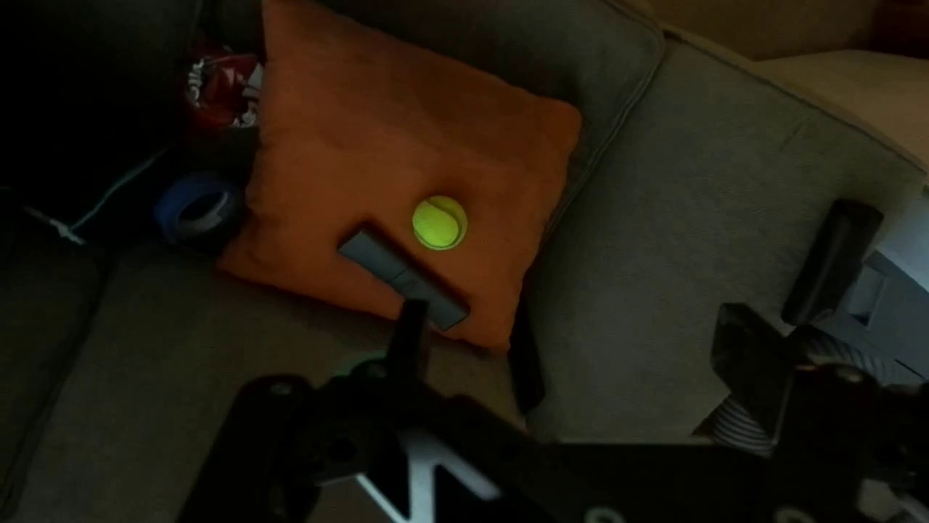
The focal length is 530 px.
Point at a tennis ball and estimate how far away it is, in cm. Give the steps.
Location: (440, 219)
Opposite edges: (412, 223), (467, 223)
Apparent span = 467 - 412 = 55 px
Real span: about 6.2 cm
Depth = focal length * real span / apparent span = 530 * 6.2 / 55 = 59.7 cm
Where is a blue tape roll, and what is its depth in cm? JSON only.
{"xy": [198, 186], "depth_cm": 65.5}
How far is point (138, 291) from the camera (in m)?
0.667
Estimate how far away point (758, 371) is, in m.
0.135
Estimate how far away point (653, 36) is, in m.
0.740
